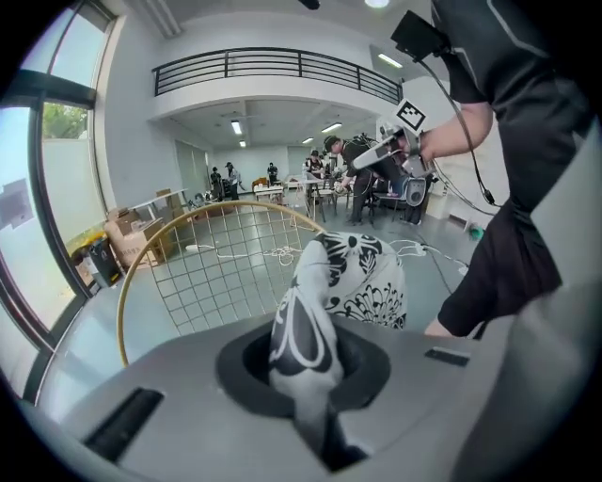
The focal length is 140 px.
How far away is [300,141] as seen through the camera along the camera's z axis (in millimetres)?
5126

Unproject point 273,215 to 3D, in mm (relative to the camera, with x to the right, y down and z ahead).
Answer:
(-524, -532, 2834)

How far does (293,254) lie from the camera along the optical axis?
4.699 feet

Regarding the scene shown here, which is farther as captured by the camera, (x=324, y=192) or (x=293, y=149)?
(x=293, y=149)

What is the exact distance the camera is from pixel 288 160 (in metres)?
5.47

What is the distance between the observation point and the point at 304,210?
300.9cm

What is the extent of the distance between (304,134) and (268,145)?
5.095 ft

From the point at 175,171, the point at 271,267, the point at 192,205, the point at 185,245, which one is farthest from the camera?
the point at 192,205

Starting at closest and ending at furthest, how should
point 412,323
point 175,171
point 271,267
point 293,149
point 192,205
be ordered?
point 412,323
point 271,267
point 175,171
point 192,205
point 293,149

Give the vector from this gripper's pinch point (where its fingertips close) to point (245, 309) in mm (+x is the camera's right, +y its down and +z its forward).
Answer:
(-359, 391, 732)

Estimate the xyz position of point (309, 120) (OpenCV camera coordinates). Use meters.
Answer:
(0.363, -3.989, 3.875)

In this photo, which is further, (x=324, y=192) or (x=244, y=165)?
(x=244, y=165)

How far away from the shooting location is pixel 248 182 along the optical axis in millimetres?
5915

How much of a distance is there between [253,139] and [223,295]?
21.214ft

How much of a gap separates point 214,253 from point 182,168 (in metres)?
3.91

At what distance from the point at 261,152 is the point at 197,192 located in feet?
10.03

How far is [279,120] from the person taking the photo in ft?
12.37

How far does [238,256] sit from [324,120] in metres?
5.05

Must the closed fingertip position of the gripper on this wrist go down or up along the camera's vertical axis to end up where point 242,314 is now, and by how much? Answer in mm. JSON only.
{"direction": "down", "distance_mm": 409}

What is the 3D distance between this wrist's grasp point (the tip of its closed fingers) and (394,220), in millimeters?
2756

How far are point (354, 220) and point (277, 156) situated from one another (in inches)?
194.71

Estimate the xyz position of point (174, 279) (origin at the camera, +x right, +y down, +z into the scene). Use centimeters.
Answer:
(-119.8, 36.6, 108.6)

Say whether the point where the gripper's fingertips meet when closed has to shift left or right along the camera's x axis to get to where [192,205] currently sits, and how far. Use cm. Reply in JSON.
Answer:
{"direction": "left", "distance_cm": 335.3}

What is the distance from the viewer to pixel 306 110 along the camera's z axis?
3086 millimetres

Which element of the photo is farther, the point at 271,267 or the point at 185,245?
the point at 185,245

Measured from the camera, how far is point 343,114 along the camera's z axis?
3.28 meters

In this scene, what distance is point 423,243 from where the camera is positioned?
1.47 m
